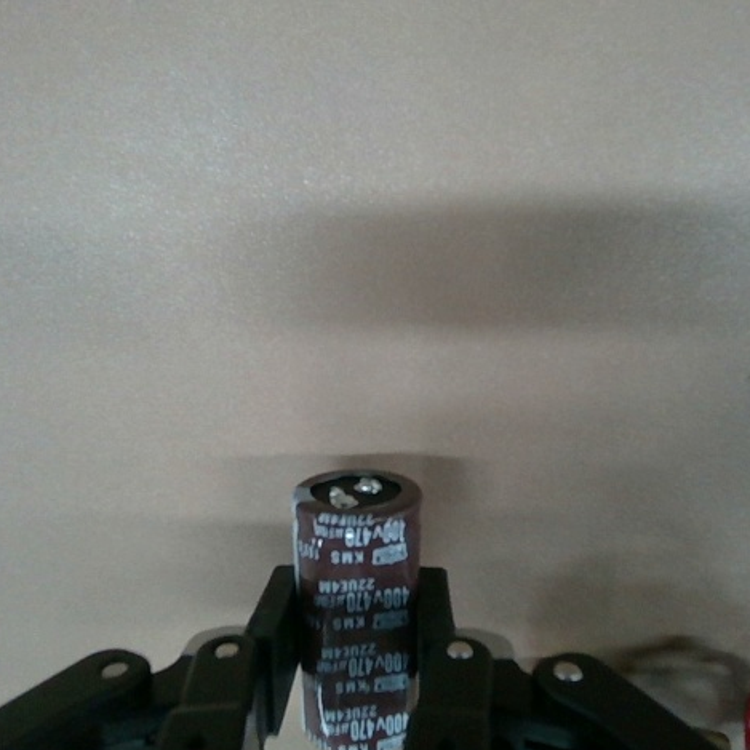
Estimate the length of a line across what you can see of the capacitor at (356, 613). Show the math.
Actual span ≈ 2.5 cm
Endpoints: (303, 613), (414, 613)
Span in the image = 414 − 303 = 111 px
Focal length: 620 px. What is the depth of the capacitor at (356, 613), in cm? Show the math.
Depth = focal length × actual span / span in the image = 620 × 2.5 / 111 = 14.0 cm
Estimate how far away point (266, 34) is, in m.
0.15
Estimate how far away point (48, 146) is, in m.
0.16
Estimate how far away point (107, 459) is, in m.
0.17
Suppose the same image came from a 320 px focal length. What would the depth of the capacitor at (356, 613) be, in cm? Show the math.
Depth = focal length × actual span / span in the image = 320 × 2.5 / 111 = 7.2 cm
